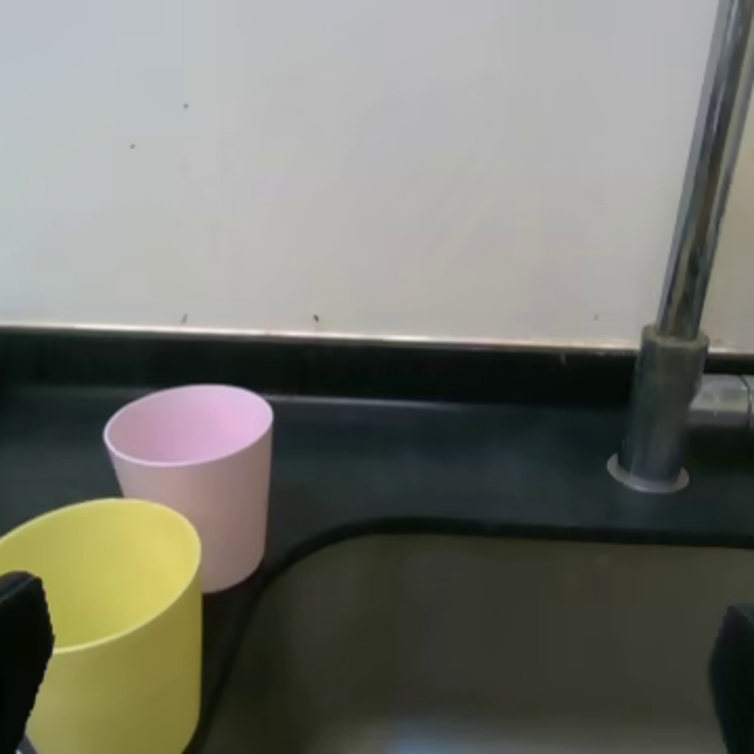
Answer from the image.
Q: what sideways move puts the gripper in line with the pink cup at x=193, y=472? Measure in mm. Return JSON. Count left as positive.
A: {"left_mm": 84}
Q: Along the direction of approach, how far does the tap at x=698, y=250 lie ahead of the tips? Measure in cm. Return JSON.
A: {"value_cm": 30.6}
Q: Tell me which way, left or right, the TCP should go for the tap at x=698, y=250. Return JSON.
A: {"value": "right"}
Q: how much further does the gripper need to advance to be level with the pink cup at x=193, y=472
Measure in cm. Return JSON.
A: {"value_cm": 17.1}
